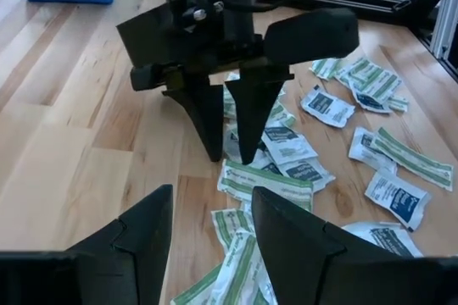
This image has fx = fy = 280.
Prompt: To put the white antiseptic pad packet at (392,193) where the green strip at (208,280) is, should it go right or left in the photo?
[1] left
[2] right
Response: [1] left

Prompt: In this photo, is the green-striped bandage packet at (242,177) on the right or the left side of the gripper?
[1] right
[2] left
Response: [1] right

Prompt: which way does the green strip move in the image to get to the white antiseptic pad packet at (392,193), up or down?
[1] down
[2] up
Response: [2] up

